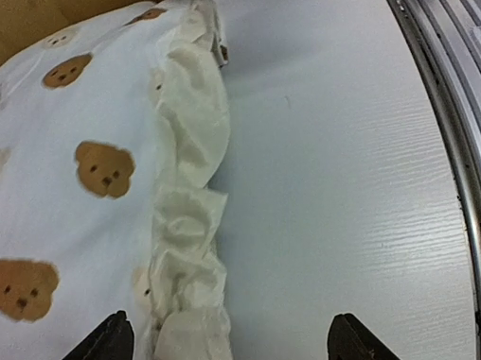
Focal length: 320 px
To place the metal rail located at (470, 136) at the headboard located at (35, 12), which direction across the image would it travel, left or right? left
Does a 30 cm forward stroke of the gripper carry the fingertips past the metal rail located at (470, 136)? yep
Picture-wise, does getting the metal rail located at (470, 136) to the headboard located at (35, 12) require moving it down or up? up
